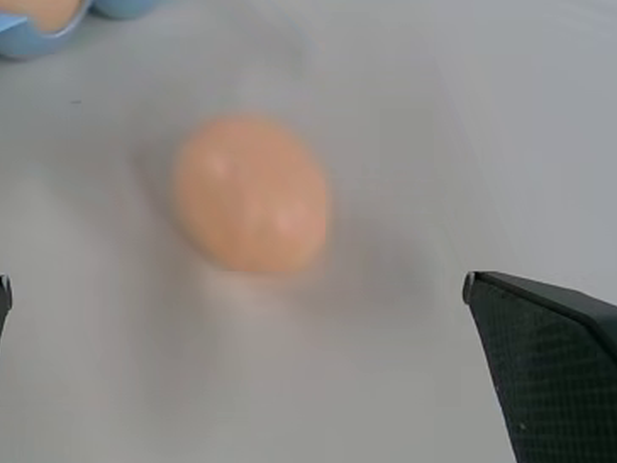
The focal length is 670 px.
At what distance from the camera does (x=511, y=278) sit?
0.104 m

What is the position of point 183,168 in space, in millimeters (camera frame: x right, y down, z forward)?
(-35, -17, 182)

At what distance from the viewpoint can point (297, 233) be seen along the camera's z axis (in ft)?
0.591

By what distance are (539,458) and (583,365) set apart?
0.015 m

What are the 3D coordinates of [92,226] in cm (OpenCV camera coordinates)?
(-6.4, -0.2, 19.1)

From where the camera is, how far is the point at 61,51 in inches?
9.42

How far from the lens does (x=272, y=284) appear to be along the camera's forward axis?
193 mm

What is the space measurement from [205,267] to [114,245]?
2.7 cm

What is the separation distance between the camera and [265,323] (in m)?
0.184

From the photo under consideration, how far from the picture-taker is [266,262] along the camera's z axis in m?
0.185

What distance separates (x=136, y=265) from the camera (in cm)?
18.6

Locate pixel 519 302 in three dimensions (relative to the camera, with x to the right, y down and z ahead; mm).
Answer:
(28, 10, 95)

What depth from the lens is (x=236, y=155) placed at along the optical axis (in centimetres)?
17.9

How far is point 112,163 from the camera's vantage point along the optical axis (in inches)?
8.22

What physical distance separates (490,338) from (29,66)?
7.68 inches

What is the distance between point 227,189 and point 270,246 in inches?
0.76
